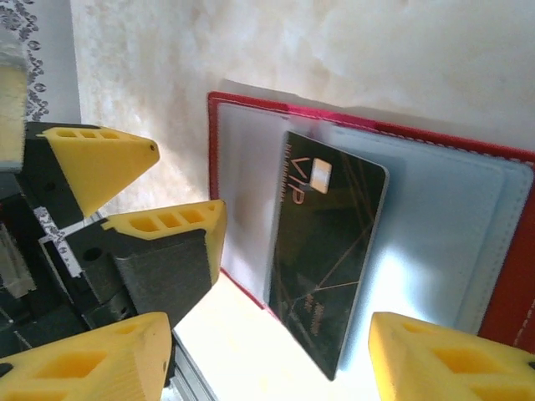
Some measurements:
1. how much sideways and how much vertical for the gripper to target the thin black rectangular credit card near (333, 190)
Give it in mm. Reply in plain English.
In the wrist camera view, aligning the jaws with the thin black rectangular credit card near (333, 190) takes a move of 22 mm right and 27 mm up.
2. Is the wallet near (450, 263) at a distance of less than 80 mm from the tips of the gripper fingers?
yes
3. Along the gripper's pointing direction, how far is the fingertip plane from the thin black rectangular credit card near (333, 190)? Give it in mm. Reply in plain English.
Depth-wise, along the approach, the thin black rectangular credit card near (333, 190) lies in front of the fingers by 36 mm.
